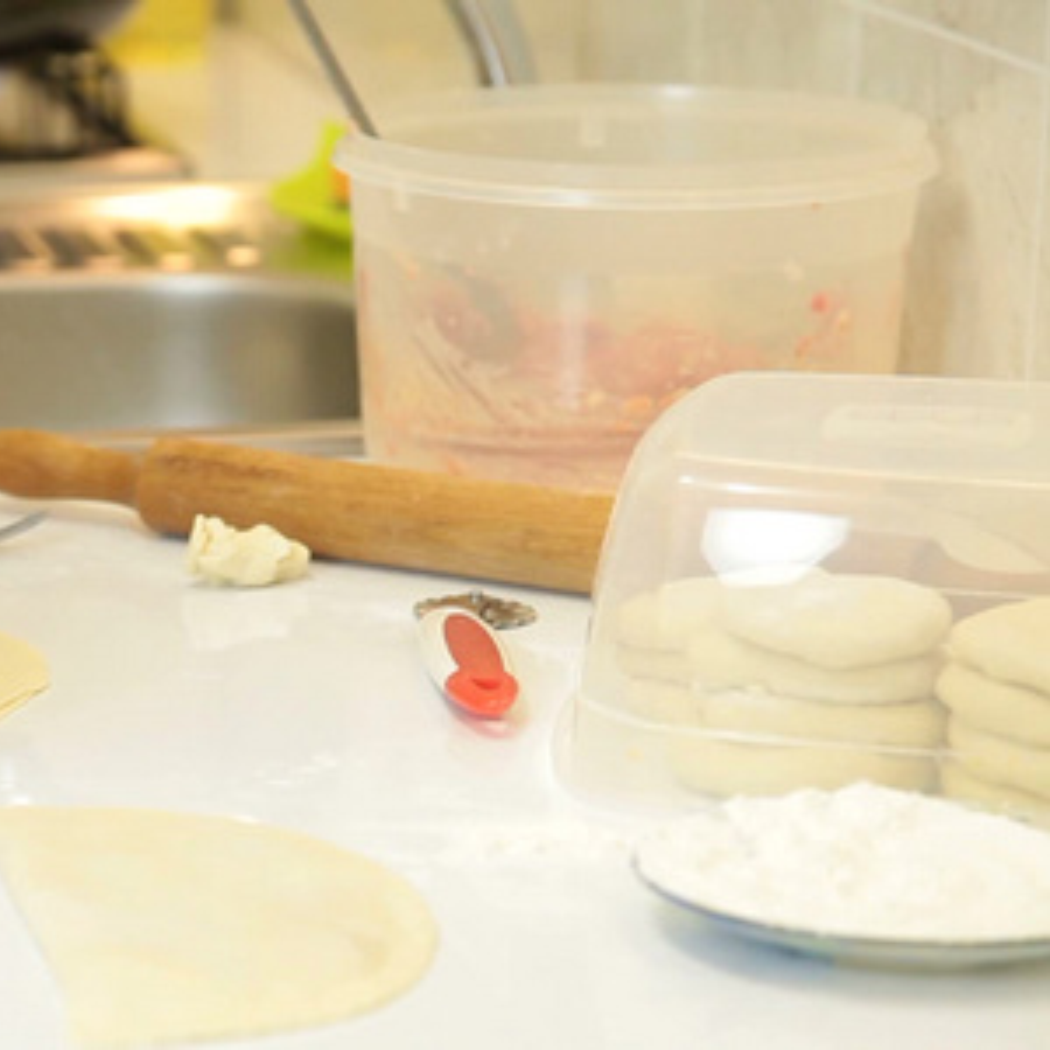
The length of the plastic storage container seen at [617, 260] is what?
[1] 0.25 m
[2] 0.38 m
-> [1]
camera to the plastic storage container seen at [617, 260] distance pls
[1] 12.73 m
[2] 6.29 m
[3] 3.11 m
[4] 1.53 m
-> [4]
